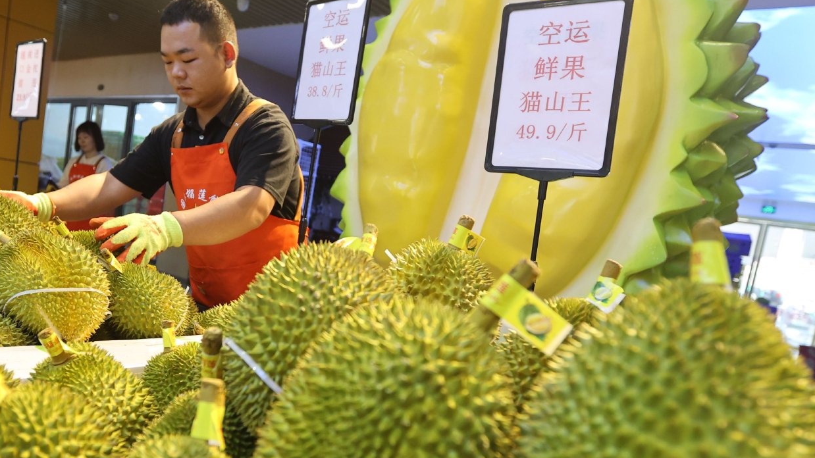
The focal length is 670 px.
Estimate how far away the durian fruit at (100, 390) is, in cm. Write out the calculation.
Opposite edges: (47, 358), (148, 426)
True size ≈ 18.9 cm
Size in the image = √((148 − 47)² + (426 − 358)²) = 122 px
Distance = focal length × true size / size in the image = 670 × 18.9 / 122 = 103.8 cm
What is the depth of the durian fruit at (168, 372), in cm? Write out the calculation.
Opposite edges: (143, 383), (201, 350)
True size ≈ 11.7 cm
Size in the image = √((201 − 143)² + (383 − 350)²) = 67 px
Distance = focal length × true size / size in the image = 670 × 11.7 / 67 = 117.0 cm
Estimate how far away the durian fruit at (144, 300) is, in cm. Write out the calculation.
Opposite edges: (110, 300), (190, 300)
True size ≈ 21.1 cm
Size in the image = 190 − 110 = 80 px
Distance = focal length × true size / size in the image = 670 × 21.1 / 80 = 176.7 cm
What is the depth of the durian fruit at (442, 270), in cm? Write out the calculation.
Opposite edges: (395, 256), (488, 289)
True size ≈ 16.2 cm
Size in the image = √((488 − 395)² + (289 − 256)²) = 99 px
Distance = focal length × true size / size in the image = 670 × 16.2 / 99 = 109.6 cm
